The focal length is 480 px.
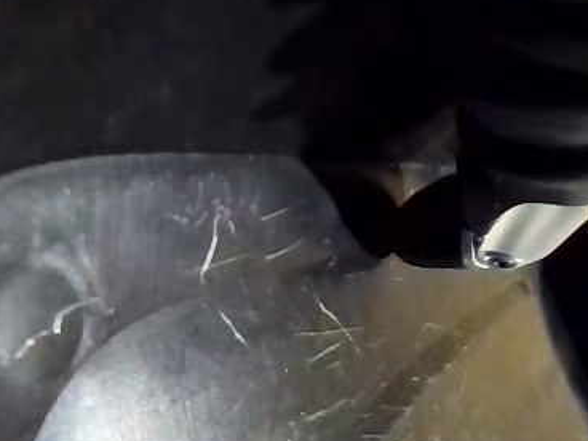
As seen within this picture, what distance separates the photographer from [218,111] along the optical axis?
0.285 ft

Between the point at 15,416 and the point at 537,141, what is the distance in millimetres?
85

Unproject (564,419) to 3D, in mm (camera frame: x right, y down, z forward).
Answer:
(87, 64, 150)

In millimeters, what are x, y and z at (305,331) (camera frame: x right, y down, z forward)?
(2, 23, 96)

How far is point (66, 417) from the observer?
73mm

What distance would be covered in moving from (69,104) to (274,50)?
0.110 feet

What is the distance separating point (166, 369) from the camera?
0.269ft

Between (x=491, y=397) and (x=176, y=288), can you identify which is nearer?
(x=176, y=288)

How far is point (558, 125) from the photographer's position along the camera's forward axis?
64 millimetres

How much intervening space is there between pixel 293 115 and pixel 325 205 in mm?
19

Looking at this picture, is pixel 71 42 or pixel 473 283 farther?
pixel 473 283

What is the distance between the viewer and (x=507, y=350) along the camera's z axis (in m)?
0.133

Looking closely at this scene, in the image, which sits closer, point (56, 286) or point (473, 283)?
point (56, 286)

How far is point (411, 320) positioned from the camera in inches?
4.41

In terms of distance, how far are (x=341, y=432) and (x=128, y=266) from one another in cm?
5.6

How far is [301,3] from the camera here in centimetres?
8.1

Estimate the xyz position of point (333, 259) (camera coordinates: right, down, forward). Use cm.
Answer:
(0.8, 0.8, 10.1)

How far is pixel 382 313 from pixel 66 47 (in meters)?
0.078

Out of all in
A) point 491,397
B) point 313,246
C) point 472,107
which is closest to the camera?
point 472,107

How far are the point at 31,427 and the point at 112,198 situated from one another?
3.8 cm

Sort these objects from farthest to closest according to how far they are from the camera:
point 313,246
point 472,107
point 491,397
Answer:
point 491,397, point 313,246, point 472,107

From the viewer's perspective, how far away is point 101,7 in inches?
2.80

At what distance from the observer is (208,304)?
0.289 feet
